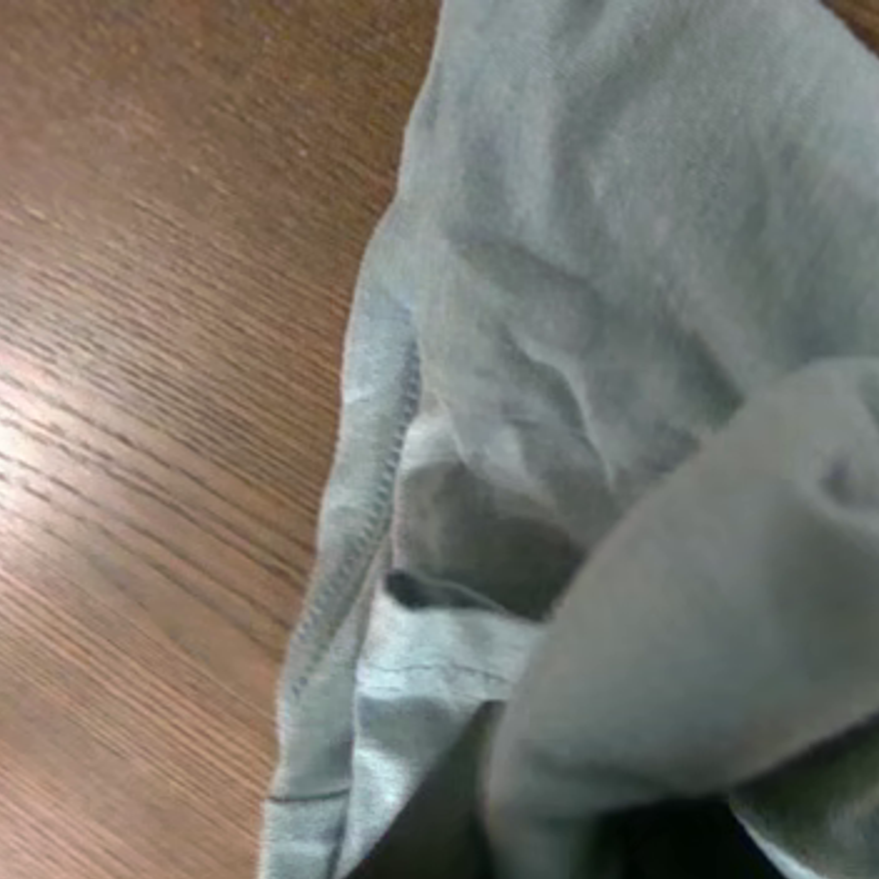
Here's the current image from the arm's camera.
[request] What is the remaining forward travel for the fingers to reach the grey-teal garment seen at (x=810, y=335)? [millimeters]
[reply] approx. 50 mm
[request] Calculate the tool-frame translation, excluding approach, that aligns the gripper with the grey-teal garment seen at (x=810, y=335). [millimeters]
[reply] 38 mm right; 34 mm up
